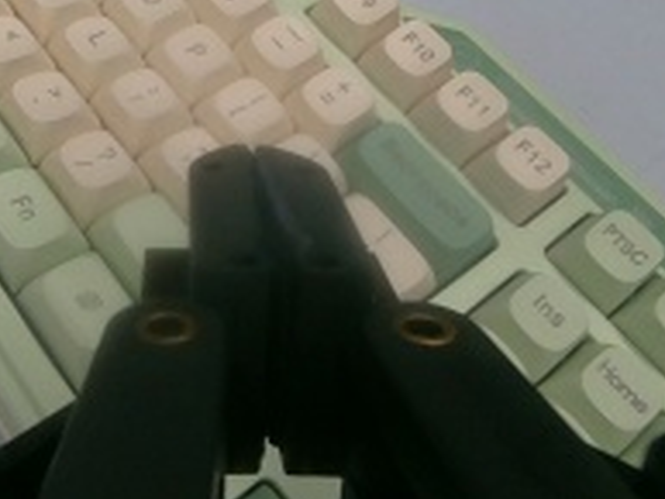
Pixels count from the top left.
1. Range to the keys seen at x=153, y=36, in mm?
Around 171 mm.
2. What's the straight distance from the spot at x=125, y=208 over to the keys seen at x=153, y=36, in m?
Around 0.050 m.
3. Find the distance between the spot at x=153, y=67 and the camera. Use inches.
Around 6.7 in.
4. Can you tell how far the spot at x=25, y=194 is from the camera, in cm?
Around 13.9 cm.
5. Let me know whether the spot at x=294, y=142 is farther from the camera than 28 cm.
No.
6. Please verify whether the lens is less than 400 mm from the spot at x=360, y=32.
Yes.
